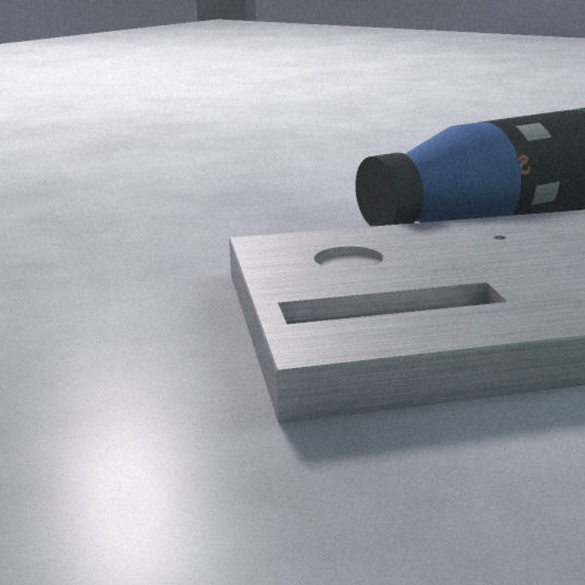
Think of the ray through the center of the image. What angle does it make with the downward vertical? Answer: about 68 degrees
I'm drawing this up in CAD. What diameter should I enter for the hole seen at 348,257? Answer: about 2.4 cm
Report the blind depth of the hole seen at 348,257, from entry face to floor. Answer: about 0.3 cm
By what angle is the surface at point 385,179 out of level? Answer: about 89 degrees
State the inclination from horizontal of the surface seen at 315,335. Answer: about 0 degrees
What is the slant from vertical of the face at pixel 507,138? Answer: about 55 degrees
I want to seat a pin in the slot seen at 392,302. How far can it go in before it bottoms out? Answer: about 0.6 cm
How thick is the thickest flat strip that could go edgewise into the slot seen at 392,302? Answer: about 1.7 cm
